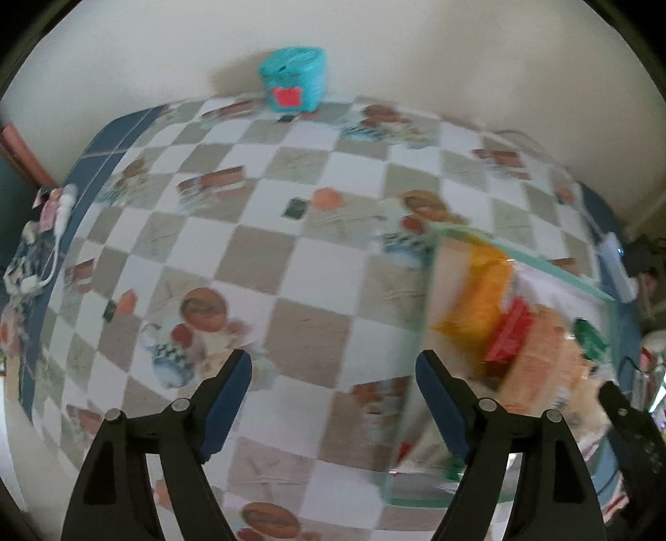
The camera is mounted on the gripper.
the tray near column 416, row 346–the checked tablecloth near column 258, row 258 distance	6 inches
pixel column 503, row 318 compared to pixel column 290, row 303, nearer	Pixel column 503, row 318
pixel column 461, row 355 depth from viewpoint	8 inches
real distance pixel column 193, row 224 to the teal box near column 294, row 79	9 inches
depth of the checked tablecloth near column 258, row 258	9 inches
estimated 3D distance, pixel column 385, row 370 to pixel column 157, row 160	16 inches
